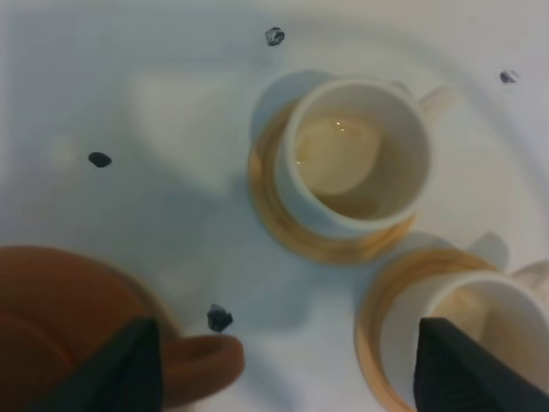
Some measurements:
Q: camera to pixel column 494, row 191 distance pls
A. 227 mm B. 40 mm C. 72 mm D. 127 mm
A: A.
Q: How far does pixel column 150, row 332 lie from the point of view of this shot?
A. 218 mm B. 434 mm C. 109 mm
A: C.
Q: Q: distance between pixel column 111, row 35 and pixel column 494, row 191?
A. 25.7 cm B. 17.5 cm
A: B.
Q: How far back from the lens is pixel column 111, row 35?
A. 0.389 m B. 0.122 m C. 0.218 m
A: C.
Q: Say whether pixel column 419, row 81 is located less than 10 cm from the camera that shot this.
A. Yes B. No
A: B.
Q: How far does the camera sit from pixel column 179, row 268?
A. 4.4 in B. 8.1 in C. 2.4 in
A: B.
